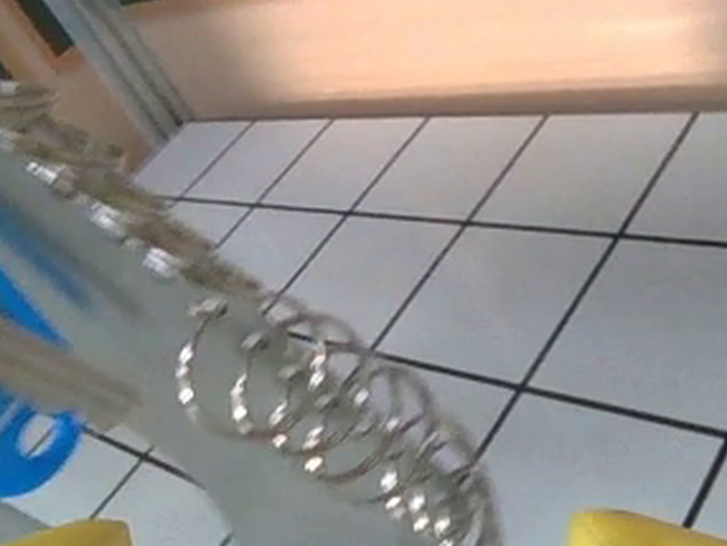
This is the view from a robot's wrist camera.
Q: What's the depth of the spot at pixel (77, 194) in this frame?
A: Approximately 118 mm
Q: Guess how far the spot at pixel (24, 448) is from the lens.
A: Approximately 127 mm
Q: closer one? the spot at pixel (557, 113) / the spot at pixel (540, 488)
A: The spot at pixel (540, 488)
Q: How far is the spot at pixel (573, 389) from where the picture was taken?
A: Approximately 448 mm
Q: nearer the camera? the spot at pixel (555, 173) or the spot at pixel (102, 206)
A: The spot at pixel (102, 206)
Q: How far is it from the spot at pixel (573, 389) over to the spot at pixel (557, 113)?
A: Approximately 241 mm
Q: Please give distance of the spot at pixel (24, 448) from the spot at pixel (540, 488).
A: Approximately 318 mm
